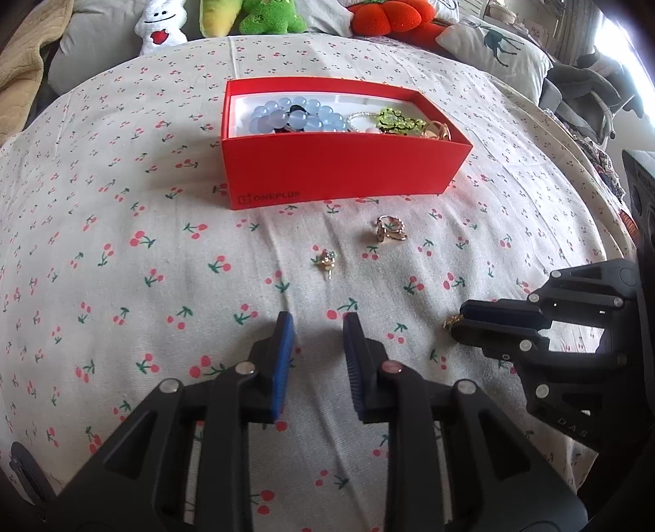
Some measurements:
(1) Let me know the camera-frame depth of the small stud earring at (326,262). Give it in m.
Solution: Roughly 0.145 m
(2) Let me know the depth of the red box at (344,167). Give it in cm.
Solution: Roughly 15.0 cm
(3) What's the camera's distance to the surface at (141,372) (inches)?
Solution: Roughly 3.7 in
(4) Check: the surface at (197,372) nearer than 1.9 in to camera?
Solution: No
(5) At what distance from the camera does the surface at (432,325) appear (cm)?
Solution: Roughly 13.0 cm
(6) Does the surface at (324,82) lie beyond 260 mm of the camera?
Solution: No
